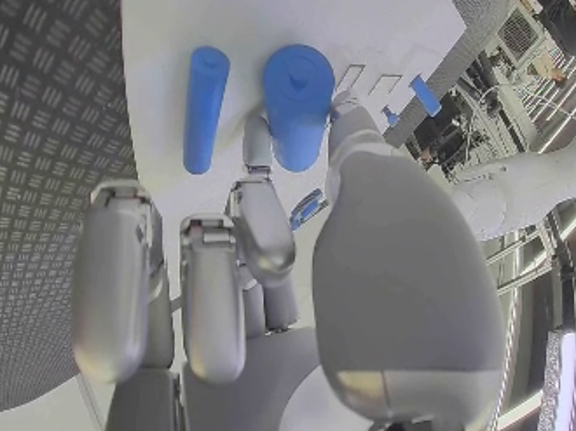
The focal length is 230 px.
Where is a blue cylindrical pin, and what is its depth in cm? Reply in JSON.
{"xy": [206, 68], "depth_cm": 7.1}
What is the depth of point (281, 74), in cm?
10.1
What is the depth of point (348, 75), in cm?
13.8
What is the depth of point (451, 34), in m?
0.240
